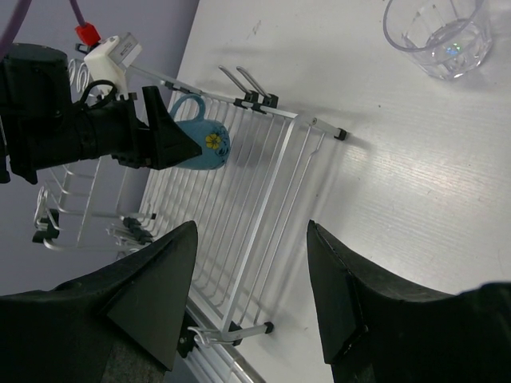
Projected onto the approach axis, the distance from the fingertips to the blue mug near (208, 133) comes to 11.0 in.
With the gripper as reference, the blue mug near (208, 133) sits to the left.
